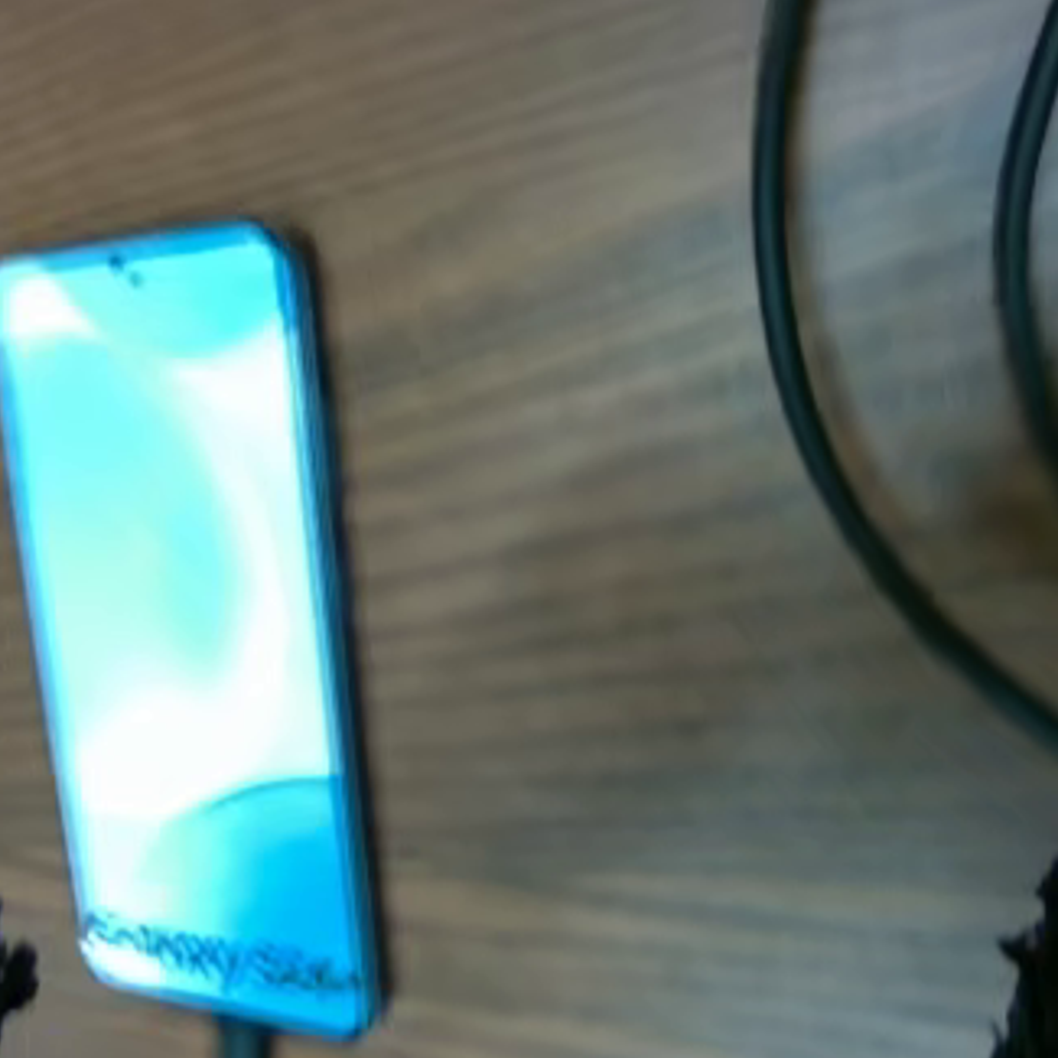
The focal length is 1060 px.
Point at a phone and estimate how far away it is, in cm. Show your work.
Location: (151, 330)
Edges: (139, 236), (244, 1017)
Size in the image = √((244 − 139)² + (1017 − 236)²) = 788 px
Physical size ≈ 15.7 cm
Depth = focal length × physical size / size in the image = 1060 × 15.7 / 788 = 21.1 cm
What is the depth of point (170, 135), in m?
0.195
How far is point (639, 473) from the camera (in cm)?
17.2
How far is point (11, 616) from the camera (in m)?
0.236
